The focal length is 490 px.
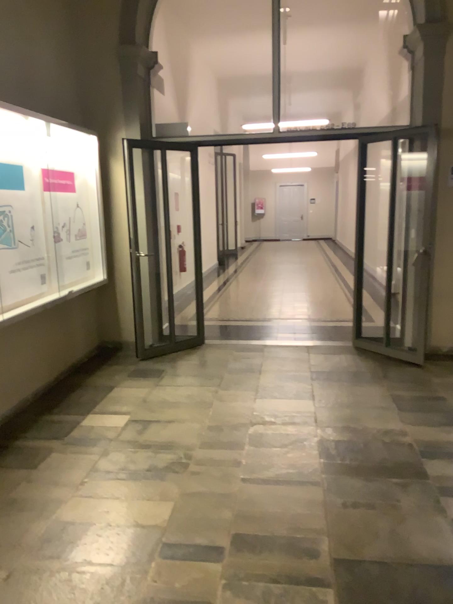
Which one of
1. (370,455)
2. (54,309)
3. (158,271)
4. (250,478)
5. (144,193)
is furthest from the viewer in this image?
(158,271)

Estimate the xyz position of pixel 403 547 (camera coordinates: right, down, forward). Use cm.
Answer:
(78, 111, 217)

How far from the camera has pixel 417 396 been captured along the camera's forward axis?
12.6 feet

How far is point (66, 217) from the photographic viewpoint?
4.20 m

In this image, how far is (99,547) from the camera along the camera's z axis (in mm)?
2246

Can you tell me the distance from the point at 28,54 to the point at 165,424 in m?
2.94

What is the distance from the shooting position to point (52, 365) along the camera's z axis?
13.6 feet

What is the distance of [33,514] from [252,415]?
1608mm

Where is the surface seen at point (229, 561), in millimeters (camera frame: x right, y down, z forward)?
(14, 1147, 2129)

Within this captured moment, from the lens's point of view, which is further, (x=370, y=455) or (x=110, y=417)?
(x=110, y=417)

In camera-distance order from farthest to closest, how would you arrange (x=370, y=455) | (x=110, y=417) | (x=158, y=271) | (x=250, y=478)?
1. (x=158, y=271)
2. (x=110, y=417)
3. (x=370, y=455)
4. (x=250, y=478)

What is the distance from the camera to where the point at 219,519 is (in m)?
2.42

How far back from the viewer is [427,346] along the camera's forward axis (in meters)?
4.72

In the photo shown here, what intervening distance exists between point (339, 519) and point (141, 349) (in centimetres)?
299

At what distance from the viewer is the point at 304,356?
4898mm

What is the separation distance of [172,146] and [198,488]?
3334 mm

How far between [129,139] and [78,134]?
1.69ft

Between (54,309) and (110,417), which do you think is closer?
(110,417)

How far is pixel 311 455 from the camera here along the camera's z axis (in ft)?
9.84

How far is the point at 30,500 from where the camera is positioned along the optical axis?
8.63 ft

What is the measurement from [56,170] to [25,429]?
6.74 ft

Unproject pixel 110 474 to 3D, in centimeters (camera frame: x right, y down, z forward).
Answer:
(-66, 104, 286)
